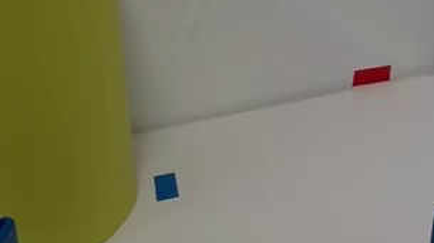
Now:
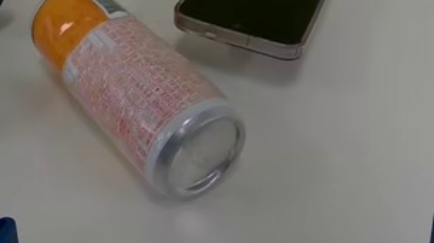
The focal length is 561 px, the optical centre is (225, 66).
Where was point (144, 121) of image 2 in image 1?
out of view
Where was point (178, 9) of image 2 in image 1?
out of view
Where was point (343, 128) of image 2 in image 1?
out of view
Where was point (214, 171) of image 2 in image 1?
out of view
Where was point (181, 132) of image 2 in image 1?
out of view
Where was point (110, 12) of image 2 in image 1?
out of view
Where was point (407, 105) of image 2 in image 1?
out of view
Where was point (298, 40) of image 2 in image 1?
out of view
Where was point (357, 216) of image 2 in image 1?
out of view
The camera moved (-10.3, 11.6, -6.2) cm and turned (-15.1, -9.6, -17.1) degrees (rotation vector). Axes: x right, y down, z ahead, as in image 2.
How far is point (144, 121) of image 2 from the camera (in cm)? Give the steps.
Same point in image 1: out of view, so can't triangulate
Estimated depth ≈ 24.5 cm
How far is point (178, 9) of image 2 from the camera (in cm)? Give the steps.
Same point in image 1: out of view, so can't triangulate
Estimated depth ≈ 32.4 cm
